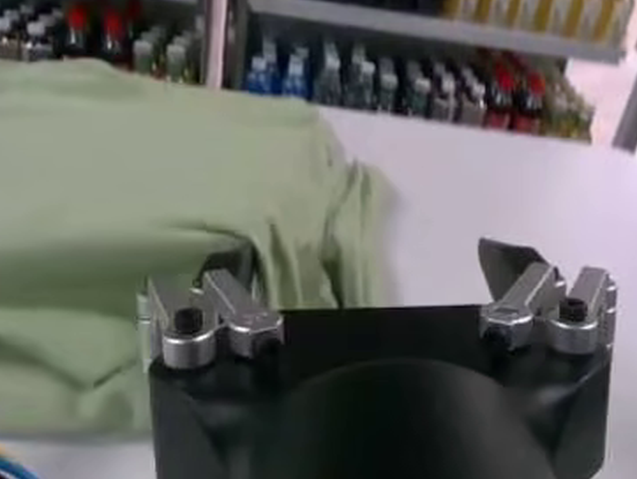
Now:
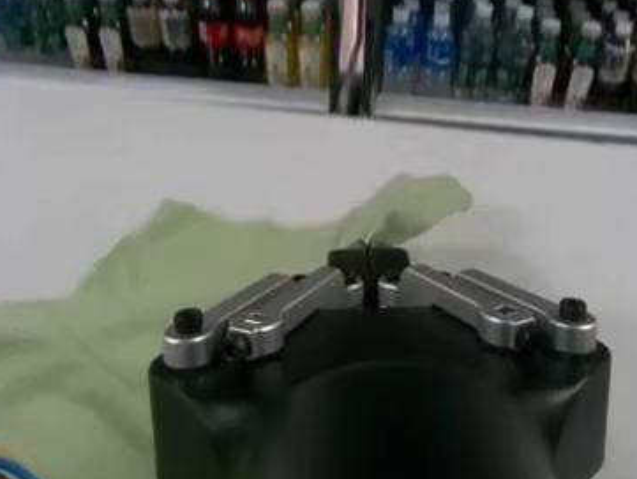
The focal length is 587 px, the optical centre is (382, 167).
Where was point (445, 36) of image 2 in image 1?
[298, 83]
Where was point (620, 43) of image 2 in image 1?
[445, 97]
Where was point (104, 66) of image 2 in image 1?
out of view
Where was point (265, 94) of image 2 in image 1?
hidden
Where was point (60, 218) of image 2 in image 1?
out of view
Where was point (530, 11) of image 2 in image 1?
[372, 67]
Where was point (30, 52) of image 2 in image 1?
out of view
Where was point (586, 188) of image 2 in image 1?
[365, 135]
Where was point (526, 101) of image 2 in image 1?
hidden
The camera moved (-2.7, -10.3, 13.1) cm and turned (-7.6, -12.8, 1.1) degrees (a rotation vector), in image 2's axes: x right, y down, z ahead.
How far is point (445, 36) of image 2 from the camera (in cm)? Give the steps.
In image 1: (298, 83)
Lens distortion: small
With the camera's turn undone = (298, 83) rotated by (7.6, 12.8, -1.1) degrees = (427, 3)
Shift in y = 3 - 36 = -33 px
Pixels from centre = 3 - 167 = -164 px
Depth = (focal length * move down - pixels from centre * move ahead) / shift = (587 * (-10.3) - (-164) * 13.1) / (-33) = (-6046.1 - (-2148.4)) / (-33) = -3897.7 / (-33) = 118.1 cm
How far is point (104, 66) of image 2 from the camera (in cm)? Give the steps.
In image 1: out of view, so can't triangulate
Depth by eye ~ 129.9 cm
